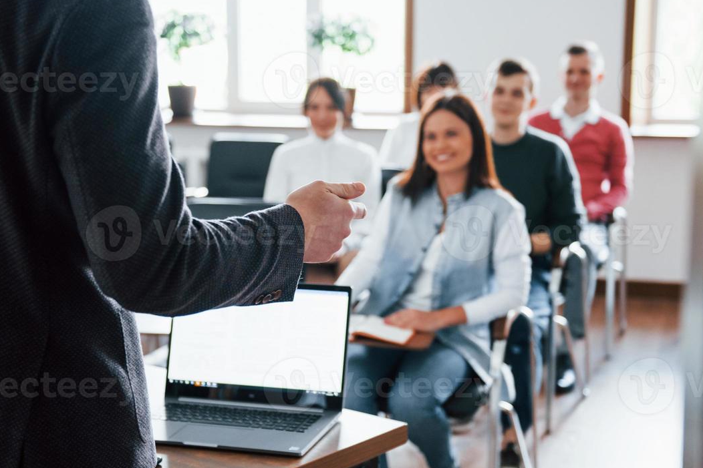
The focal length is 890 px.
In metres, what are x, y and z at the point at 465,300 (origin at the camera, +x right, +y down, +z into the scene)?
(0.35, 0.20, 2.71)

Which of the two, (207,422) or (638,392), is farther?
(638,392)

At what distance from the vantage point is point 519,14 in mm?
5861

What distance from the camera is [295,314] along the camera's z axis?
1657mm

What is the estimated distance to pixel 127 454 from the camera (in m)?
0.91

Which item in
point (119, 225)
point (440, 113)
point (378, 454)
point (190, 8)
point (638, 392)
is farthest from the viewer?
point (190, 8)

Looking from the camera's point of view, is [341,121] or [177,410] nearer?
[177,410]

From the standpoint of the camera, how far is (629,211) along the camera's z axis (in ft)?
18.7

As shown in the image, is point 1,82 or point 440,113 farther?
point 440,113

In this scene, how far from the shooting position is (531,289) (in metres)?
3.38

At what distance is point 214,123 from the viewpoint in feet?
21.0

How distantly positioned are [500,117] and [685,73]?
257cm

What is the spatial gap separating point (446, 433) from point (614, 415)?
4.76 feet

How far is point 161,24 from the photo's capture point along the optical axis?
20.9 feet

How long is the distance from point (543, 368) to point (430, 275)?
142 centimetres

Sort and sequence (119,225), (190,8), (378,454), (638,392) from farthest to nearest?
(190,8)
(638,392)
(378,454)
(119,225)

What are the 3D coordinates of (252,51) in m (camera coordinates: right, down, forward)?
(-0.74, -1.36, 6.64)

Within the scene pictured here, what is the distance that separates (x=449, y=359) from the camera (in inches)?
101

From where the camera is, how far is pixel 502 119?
3.78 metres

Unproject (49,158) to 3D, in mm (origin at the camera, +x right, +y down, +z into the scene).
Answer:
(-286, -71, 836)

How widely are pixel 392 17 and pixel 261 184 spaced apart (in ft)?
7.39

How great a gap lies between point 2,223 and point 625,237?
467 cm

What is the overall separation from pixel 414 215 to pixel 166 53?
13.6ft
